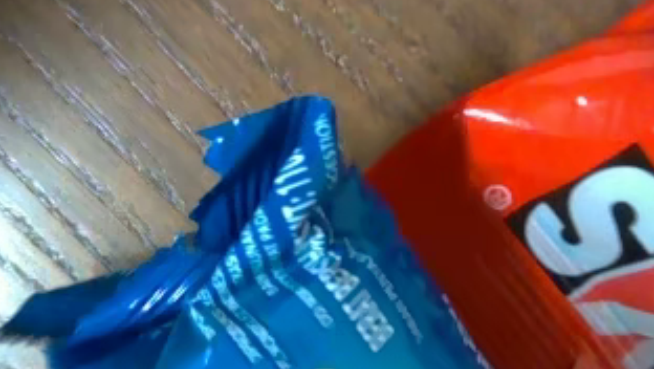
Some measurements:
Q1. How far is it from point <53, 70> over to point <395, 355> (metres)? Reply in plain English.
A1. About 0.067 metres.

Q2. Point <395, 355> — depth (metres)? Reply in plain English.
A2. Around 0.071 metres.

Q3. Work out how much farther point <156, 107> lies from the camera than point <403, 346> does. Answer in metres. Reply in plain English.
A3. I'd say 0.033 metres.

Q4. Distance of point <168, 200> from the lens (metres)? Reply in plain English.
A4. Roughly 0.105 metres.

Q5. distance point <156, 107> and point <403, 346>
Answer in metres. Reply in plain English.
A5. Best guess: 0.055 metres.

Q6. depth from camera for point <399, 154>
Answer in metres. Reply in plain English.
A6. About 0.099 metres from the camera.

